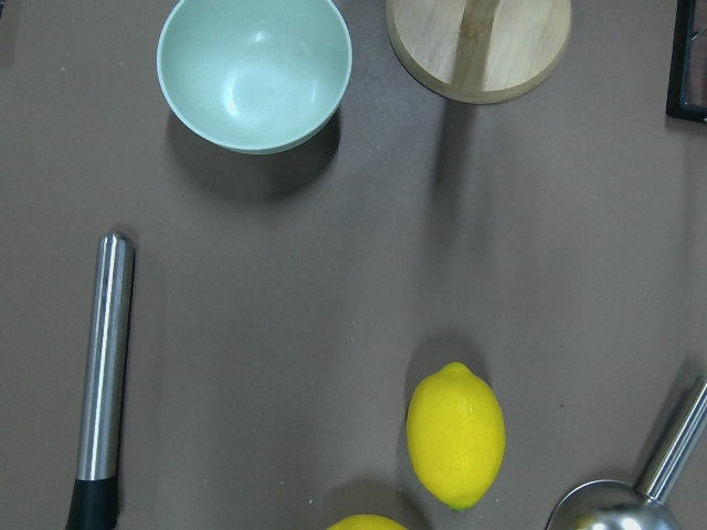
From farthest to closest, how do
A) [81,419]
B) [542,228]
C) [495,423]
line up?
1. [542,228]
2. [81,419]
3. [495,423]

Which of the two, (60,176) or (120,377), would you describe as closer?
(120,377)

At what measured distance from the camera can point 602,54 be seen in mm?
414

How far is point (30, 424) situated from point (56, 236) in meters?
0.139

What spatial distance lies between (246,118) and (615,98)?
0.965 ft

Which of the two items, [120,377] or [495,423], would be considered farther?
[120,377]

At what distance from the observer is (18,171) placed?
0.395 metres

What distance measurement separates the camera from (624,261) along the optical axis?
15.42 inches

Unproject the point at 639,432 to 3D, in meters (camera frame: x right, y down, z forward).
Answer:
(0.209, 0.124, 0.375)

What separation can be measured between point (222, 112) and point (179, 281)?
5.24 inches

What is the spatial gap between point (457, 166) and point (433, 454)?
0.214 meters

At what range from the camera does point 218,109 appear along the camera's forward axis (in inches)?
15.35

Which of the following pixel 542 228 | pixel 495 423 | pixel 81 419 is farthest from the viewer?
pixel 542 228

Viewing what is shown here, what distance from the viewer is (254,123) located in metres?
0.396

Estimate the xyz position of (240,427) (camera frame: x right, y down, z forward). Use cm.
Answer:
(-8.3, 12.0, 37.2)

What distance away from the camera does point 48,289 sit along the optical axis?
0.383 meters

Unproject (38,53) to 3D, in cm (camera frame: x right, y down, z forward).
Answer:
(-25.4, -16.9, 40.8)

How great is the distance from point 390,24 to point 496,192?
158 millimetres

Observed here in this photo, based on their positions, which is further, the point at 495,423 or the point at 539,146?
the point at 539,146

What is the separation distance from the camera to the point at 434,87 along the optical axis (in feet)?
1.330

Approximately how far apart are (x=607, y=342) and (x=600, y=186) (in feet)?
0.398

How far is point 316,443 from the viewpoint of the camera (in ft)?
1.218

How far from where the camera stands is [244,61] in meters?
0.400
